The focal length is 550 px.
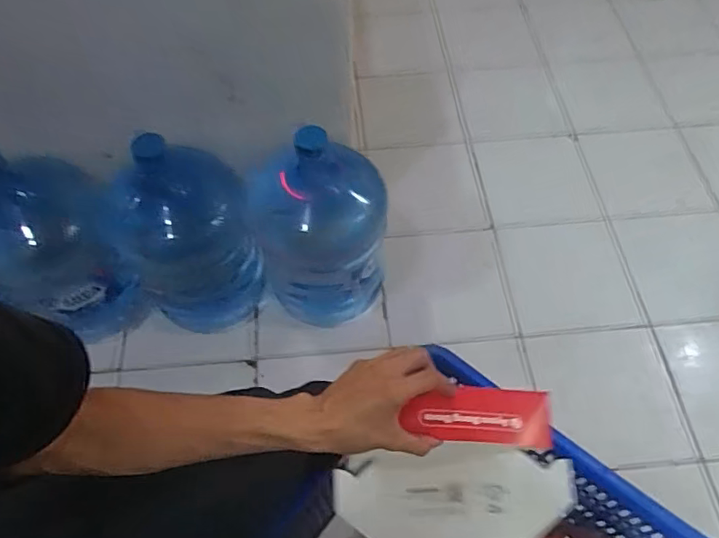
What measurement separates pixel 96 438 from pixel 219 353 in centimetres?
82.6

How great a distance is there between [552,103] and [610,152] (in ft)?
0.920

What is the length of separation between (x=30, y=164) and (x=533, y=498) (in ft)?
3.103

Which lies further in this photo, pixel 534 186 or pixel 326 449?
pixel 534 186

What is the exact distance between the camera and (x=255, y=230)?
118.6 cm

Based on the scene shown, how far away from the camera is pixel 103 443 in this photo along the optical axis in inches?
17.89

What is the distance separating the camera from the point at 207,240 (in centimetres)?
103.1

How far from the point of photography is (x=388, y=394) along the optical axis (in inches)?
20.53

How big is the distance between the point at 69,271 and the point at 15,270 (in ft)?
0.313

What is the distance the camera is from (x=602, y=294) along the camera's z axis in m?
1.263

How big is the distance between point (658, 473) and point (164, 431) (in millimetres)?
1036

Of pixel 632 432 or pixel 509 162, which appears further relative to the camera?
pixel 509 162

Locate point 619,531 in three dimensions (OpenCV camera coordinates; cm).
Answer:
(38.7, 39.0, 82.2)

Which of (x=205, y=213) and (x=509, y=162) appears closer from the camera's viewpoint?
(x=205, y=213)

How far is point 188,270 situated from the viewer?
3.511 feet

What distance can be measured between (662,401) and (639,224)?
493 millimetres

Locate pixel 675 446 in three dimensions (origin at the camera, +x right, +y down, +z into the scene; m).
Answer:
(0.636, 0.356, 1.112)

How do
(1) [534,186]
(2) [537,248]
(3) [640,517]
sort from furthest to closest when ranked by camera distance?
(1) [534,186] > (2) [537,248] > (3) [640,517]

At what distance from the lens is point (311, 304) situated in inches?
45.51

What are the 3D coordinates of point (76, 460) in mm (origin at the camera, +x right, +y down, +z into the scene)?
(-228, 155, 446)

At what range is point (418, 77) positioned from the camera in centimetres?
167.2

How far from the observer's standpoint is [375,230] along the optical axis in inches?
41.04

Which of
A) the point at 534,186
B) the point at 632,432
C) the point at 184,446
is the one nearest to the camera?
the point at 184,446
